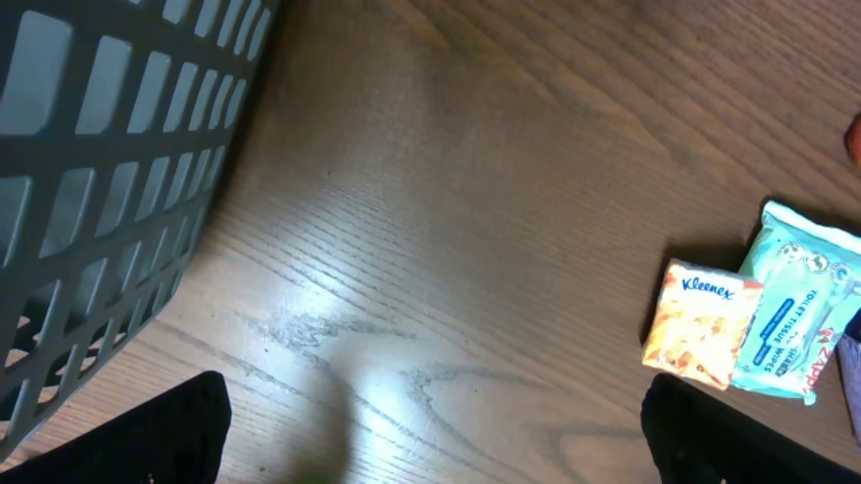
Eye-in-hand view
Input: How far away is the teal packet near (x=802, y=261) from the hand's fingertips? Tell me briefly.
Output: 300 mm from the fingertips.
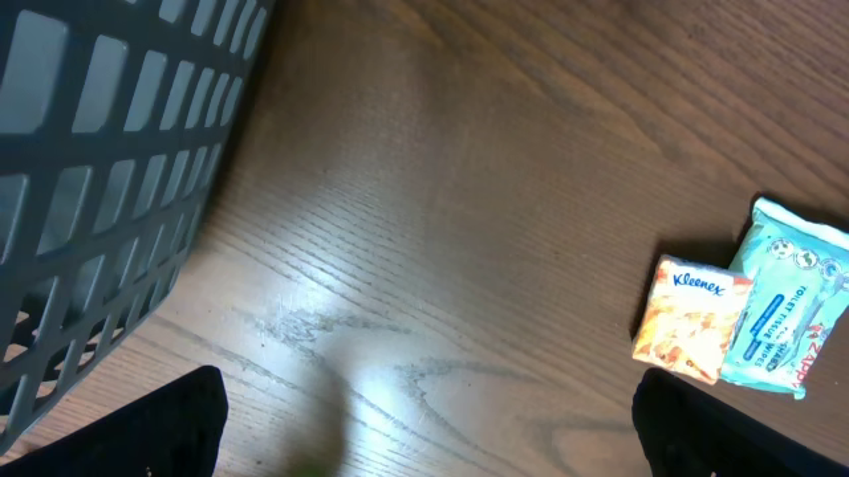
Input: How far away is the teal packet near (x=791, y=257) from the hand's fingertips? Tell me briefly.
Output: 307 mm from the fingertips.
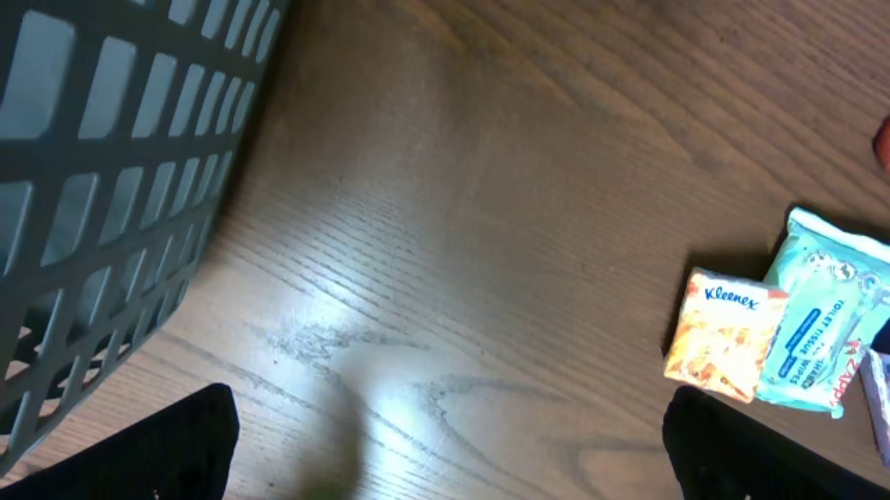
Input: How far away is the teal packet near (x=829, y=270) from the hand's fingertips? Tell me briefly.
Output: 300 mm from the fingertips.
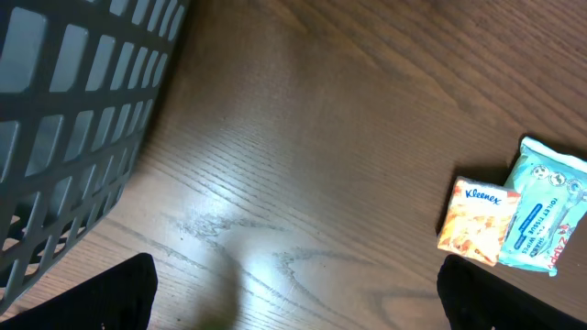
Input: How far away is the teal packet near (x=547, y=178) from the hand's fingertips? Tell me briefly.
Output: 307 mm from the fingertips.
